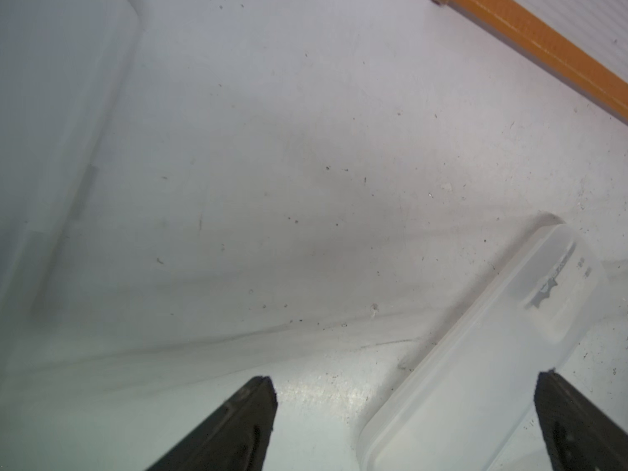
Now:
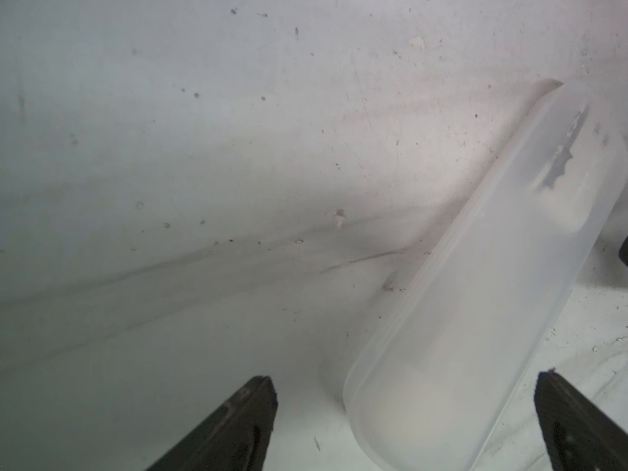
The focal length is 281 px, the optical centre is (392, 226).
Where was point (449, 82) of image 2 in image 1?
[467, 215]
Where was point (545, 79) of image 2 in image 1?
[545, 213]
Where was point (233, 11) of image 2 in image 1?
[327, 168]
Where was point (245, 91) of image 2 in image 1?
[326, 219]
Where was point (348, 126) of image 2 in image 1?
[389, 245]
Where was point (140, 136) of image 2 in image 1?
[258, 246]
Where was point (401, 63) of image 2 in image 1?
[433, 202]
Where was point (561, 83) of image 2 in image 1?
[557, 218]
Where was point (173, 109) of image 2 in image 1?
[280, 230]
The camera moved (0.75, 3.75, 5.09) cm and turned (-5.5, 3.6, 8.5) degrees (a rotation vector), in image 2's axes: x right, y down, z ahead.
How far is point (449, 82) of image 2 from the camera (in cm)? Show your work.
Match in image 1: (467, 215)
Lens distortion: small, but non-square pixels can throw off triangulation
Estimated depth ≈ 14.5 cm
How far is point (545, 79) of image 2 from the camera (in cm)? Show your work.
Match in image 1: (545, 213)
Lens distortion: small, but non-square pixels can throw off triangulation
Estimated depth ≈ 16.9 cm
